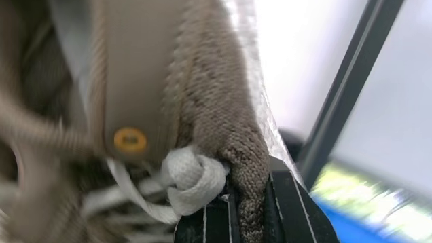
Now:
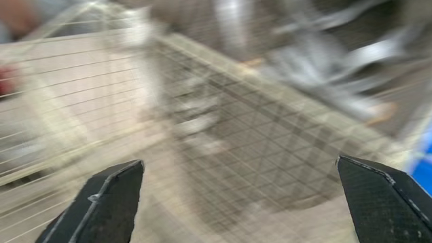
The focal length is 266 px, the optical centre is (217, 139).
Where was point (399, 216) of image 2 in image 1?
on the gripper
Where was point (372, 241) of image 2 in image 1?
on the gripper
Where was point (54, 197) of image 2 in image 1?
out of view
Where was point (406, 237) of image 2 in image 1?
on the gripper
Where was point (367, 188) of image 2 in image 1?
on the gripper
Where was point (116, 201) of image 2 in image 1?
on the gripper
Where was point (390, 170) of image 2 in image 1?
on the gripper
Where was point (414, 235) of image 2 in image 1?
on the gripper
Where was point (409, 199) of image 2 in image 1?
on the gripper
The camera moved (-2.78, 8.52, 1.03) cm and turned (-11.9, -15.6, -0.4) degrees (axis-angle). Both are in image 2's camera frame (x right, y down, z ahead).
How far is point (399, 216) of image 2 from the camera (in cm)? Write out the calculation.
Same point in image 1: it moves with the camera, so can't triangulate
Estimated depth: about 6.6 cm
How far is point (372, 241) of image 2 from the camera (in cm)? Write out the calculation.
Same point in image 1: it moves with the camera, so can't triangulate
Estimated depth: about 7.7 cm
